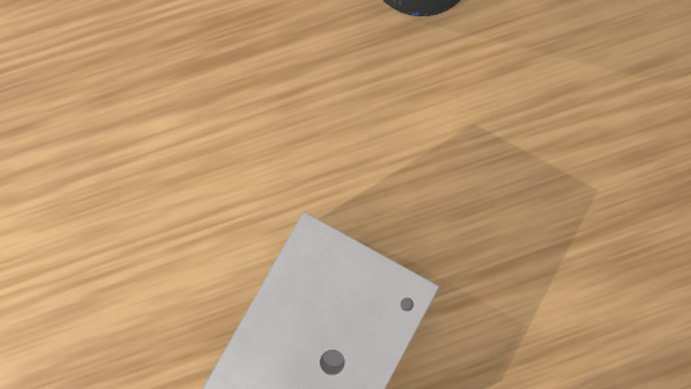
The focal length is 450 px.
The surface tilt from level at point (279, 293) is 0°.
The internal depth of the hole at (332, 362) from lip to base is 2 centimeters.
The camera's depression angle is 80°.
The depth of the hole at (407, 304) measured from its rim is 1 centimeter.
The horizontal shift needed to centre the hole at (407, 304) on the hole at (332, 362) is 4 centimeters.
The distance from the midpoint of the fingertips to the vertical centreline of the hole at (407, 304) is 4 centimeters.
